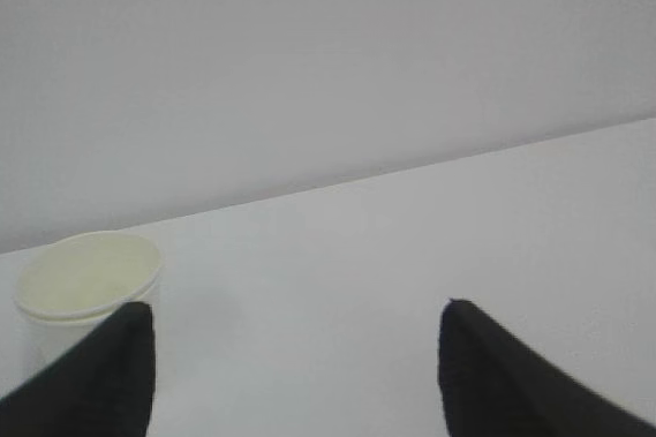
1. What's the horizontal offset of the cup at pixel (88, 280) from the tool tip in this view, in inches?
left by 4.4 in
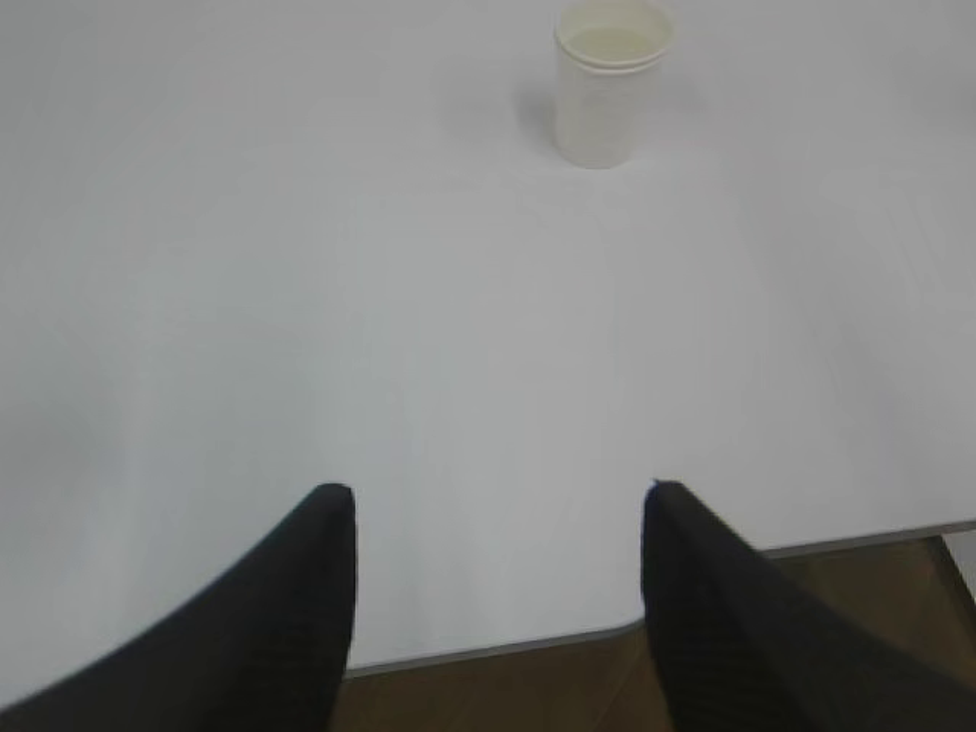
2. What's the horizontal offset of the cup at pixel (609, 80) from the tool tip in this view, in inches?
right by 2.5 in
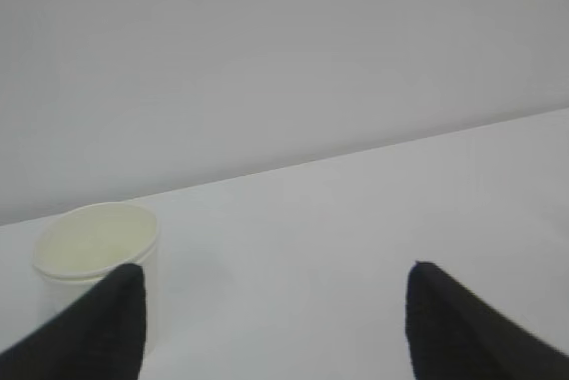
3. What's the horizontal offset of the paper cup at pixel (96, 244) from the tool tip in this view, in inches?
left by 4.4 in
